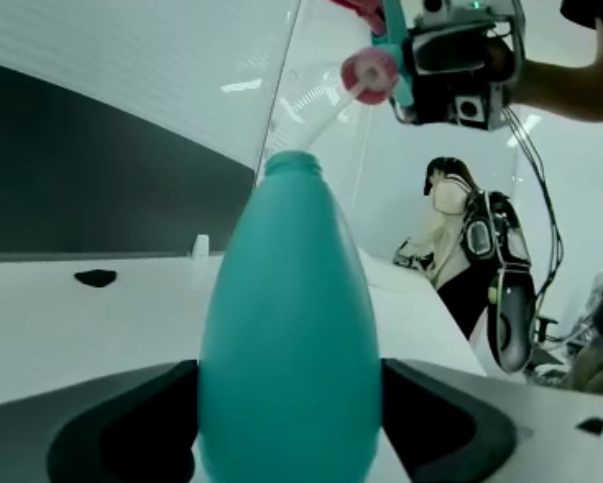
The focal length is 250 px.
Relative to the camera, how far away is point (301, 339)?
0.066 meters

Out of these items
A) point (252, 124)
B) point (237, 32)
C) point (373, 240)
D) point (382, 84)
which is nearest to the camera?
point (382, 84)

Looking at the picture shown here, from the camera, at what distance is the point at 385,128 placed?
1.471 m

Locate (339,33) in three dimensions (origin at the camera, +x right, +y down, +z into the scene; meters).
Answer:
(0.186, -0.971, 0.956)

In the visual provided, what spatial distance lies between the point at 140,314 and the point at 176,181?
0.307 m

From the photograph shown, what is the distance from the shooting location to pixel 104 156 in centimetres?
31.6

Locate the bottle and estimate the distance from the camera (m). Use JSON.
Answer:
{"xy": [291, 345], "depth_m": 0.065}

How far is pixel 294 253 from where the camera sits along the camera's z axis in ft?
0.250

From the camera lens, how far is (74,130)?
0.262m

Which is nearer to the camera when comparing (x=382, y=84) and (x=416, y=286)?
(x=382, y=84)

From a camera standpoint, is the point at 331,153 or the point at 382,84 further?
the point at 331,153

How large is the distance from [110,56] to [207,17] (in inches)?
10.52

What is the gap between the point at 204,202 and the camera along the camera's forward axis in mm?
547

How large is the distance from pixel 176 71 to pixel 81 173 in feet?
0.995

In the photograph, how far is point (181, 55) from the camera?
0.425 metres

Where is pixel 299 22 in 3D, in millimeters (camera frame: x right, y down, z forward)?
(2, -784, 715)

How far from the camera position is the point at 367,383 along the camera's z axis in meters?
0.071

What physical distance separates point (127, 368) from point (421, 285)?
0.907 metres
